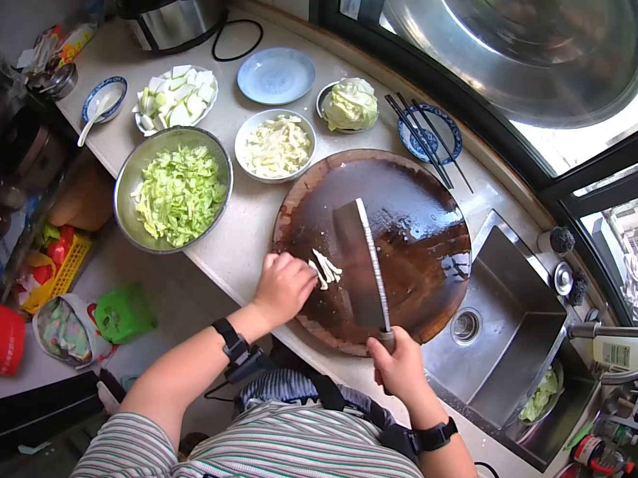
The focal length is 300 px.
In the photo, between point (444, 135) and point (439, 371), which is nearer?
point (444, 135)

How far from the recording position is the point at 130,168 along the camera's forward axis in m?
0.500

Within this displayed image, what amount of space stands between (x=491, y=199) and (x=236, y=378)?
0.645 metres

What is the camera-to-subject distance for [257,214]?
1.866 ft

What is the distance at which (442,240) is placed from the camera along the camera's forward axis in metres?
0.541

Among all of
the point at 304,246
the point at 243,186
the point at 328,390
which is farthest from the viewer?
the point at 243,186

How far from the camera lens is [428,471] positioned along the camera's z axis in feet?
0.993

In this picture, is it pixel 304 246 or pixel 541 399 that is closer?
pixel 304 246

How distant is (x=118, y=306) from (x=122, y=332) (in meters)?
0.117

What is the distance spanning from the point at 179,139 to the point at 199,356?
43.5 cm

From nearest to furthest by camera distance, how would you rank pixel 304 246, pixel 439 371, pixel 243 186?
pixel 304 246
pixel 243 186
pixel 439 371

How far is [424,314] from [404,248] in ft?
0.422

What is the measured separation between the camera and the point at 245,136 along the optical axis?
546 millimetres

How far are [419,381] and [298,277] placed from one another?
23.0 cm

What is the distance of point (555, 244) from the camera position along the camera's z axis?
52.1cm

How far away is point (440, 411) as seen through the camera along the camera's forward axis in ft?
1.087

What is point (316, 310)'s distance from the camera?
504mm

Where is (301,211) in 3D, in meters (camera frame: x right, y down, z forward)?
(-0.031, -0.049, 0.529)

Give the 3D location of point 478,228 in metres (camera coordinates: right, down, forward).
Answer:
(0.355, -0.024, 0.597)

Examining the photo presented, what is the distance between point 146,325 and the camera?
120.7cm

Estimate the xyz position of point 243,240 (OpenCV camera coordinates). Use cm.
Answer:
(-14.4, 0.4, 55.7)

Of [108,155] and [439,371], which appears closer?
[108,155]

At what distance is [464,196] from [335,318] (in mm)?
388
